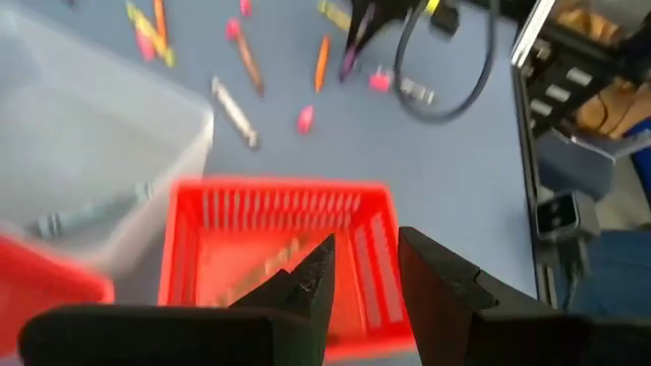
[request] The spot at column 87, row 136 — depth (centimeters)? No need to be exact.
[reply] roughly 26 centimeters
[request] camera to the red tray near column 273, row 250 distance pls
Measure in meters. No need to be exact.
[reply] roughly 0.26 meters
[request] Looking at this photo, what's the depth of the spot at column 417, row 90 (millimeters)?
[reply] roughly 419 millimeters
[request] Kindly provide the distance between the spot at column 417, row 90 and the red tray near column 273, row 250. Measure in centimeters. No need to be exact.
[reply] roughly 28 centimeters
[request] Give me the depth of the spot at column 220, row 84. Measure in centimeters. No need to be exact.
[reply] roughly 33 centimeters
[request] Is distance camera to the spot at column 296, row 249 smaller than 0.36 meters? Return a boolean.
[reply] true
